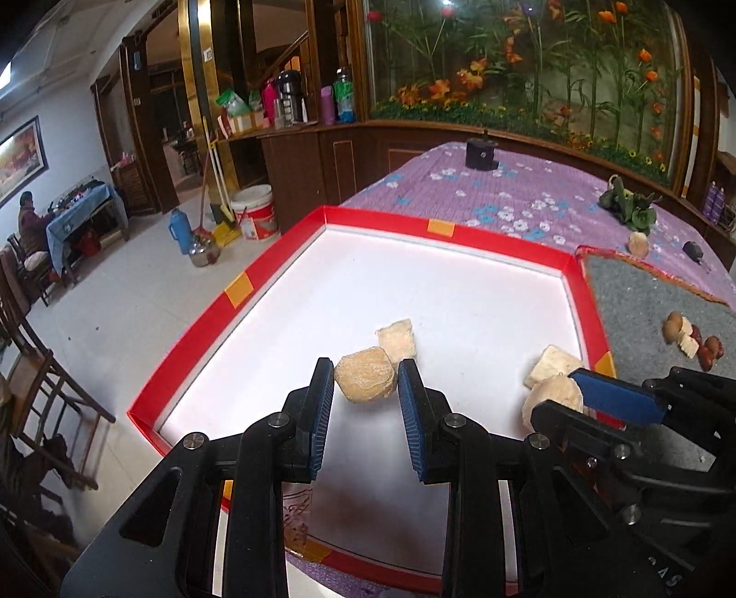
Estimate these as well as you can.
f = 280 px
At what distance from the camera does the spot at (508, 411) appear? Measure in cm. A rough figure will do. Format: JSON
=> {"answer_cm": 14}
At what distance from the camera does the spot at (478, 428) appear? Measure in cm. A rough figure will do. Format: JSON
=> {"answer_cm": 7}
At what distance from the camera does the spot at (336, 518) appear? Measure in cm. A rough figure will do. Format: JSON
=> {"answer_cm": 10}
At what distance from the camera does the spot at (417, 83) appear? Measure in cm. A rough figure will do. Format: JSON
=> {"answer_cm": 112}
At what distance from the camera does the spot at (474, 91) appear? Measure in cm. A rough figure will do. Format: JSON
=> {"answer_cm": 103}
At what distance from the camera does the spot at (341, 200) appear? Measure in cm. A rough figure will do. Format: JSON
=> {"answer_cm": 159}
